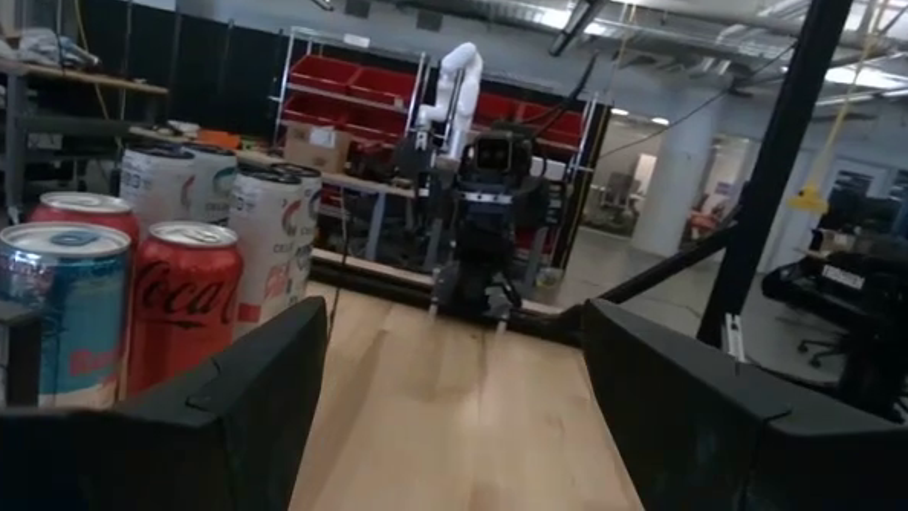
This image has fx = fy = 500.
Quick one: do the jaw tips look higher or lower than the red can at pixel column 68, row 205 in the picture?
lower
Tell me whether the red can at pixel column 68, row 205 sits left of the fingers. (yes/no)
yes
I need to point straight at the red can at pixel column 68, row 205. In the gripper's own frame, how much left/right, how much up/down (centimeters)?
24.0 left / 3.1 down
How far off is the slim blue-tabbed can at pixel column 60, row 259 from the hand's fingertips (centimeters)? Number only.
20.3
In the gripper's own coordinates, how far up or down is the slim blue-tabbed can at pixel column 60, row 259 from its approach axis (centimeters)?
2.7 down
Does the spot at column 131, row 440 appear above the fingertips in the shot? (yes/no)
no
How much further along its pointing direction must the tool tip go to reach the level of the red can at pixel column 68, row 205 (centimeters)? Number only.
20.8
